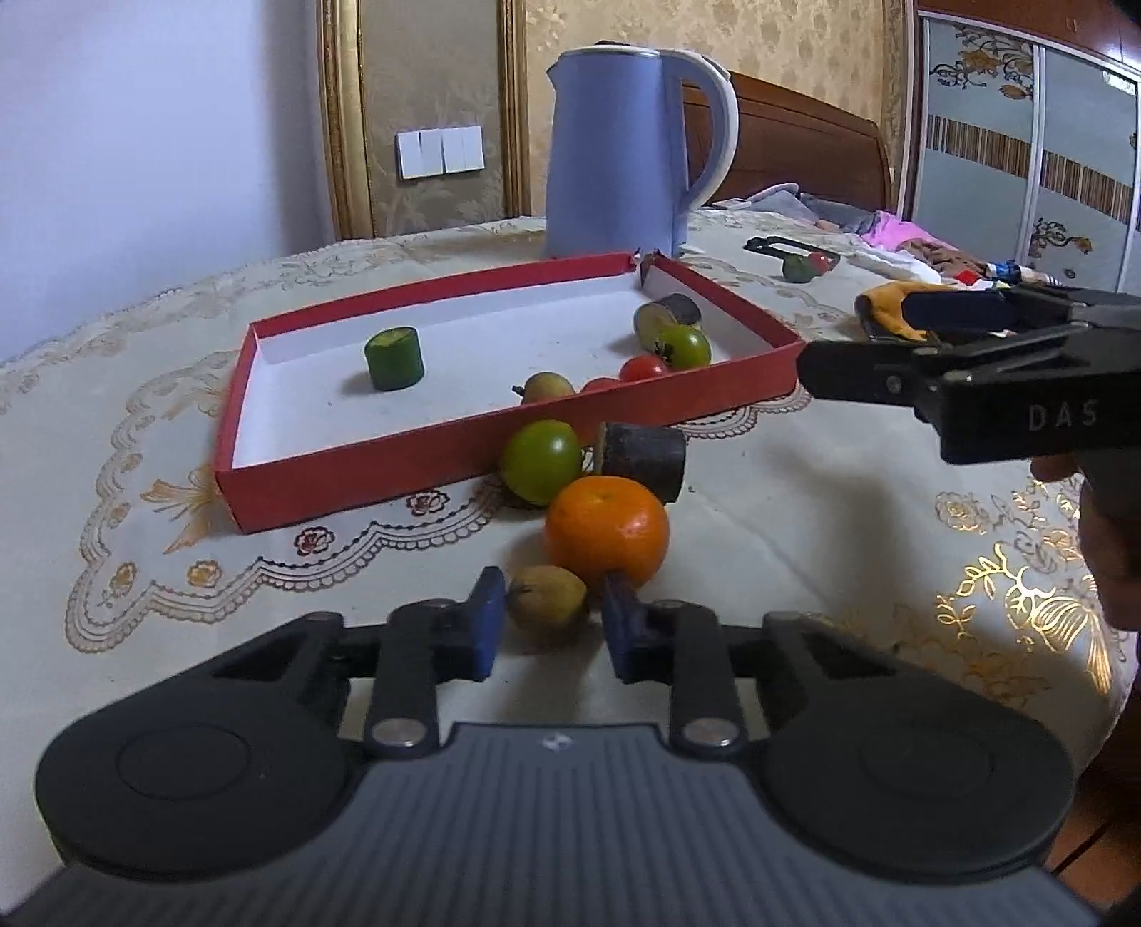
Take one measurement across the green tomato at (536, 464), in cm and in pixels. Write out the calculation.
Real span ≈ 3.5 cm
Edge pixels: (510, 488), (573, 431)
Span in the image = √((573 − 510)² + (488 − 431)²) = 85 px
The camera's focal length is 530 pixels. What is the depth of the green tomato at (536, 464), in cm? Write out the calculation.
Distance = focal length × real span / span in the image = 530 × 3.5 / 85 = 21.8 cm
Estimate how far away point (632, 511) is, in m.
0.177
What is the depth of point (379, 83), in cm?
72.8
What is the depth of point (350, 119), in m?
0.722
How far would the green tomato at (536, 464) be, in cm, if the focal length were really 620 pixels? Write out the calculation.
Distance = focal length × real span / span in the image = 620 × 3.5 / 85 = 25.5 cm
